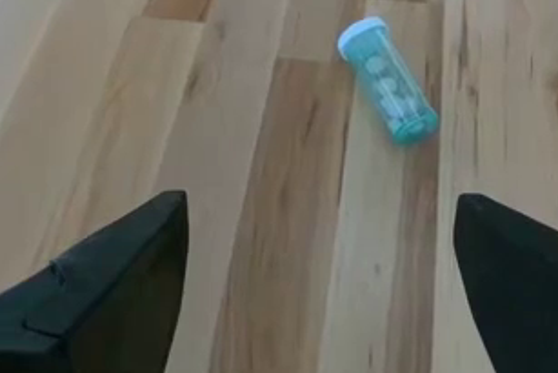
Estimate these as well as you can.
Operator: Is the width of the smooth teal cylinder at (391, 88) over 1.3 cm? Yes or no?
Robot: yes
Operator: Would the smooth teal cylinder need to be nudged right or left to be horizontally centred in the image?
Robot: left
